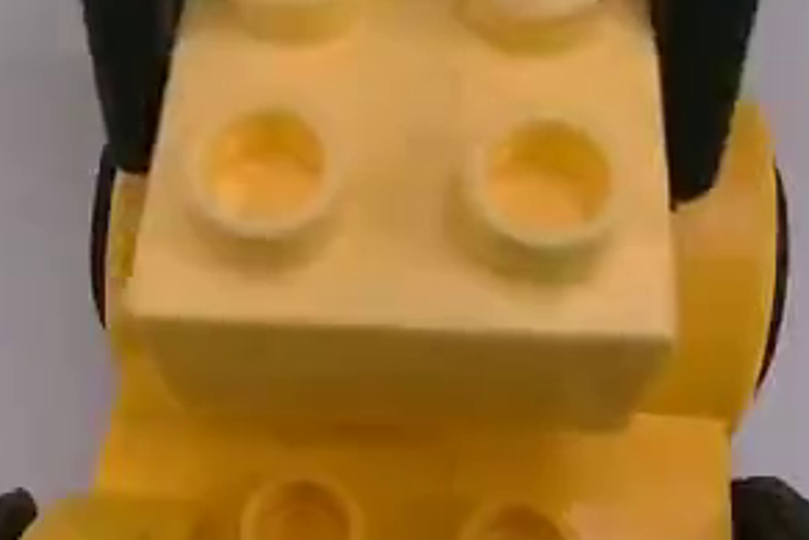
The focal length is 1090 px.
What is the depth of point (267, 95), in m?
0.07
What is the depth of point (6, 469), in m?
0.10
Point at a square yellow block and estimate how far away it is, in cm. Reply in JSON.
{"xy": [405, 220], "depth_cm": 6.8}
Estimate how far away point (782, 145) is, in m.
0.13
